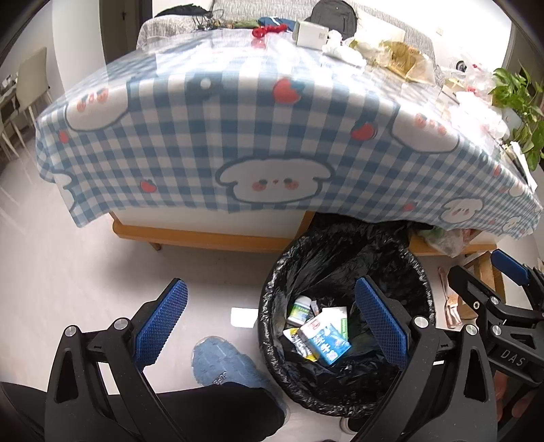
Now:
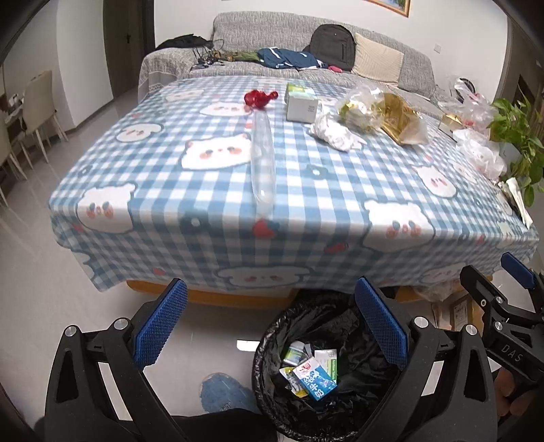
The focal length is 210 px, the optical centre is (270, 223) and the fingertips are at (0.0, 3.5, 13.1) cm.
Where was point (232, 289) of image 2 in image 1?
[234, 209]
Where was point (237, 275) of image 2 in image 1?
[244, 177]
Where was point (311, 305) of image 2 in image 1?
[327, 235]
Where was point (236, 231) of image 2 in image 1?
[253, 93]
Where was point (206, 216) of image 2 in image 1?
[220, 74]
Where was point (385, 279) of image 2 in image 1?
[408, 201]
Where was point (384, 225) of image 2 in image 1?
[411, 113]
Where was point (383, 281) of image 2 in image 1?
[406, 204]
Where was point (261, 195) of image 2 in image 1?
[281, 68]
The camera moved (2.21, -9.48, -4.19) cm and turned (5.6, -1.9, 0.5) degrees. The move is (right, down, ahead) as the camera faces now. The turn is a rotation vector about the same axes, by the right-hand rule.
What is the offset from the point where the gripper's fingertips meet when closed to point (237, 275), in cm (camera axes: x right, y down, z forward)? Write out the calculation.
Match in image 1: (244, 177)
Lens distortion: small
Without the rotation = (244, 177) rotated by (-5.6, 1.9, -0.5) degrees = (251, 198)
Parallax in y = 198 − 275 = -77 px
Pixels from centre = 198 − 223 = -25 px
Depth = (focal length × move down − pixels from centre × move ahead) ÷ parallax = (210 × (-9.48) − (-25) × (-4.19)) ÷ (-77) = (-1990.8 − 104.75) ÷ (-77) = -2095.55 ÷ (-77) = 27.2 cm
Right of the camera ≈ -4.4 cm
Down from the camera ≈ 7.0 cm
From the fingertips = (right, down, depth) − fingertips = (-4.4, 7.0, 27.2) − (0.0, 3.5, 13.1) = (-4.4, 3.5, 14.1) cm
Between the fingers? no
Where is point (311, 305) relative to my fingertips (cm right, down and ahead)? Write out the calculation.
Match in image 1: (327, 235)
Lens distortion: too large to triangulate
Depth ≈ 33.5 cm
Right of the camera ≈ 7.1 cm
Down from the camera ≈ 14.1 cm
From the fingertips = (right, down, depth) − fingertips = (7.1, 14.1, 33.5) − (0.0, 3.5, 13.1) = (7.1, 10.6, 20.4) cm
Between the fingers? no
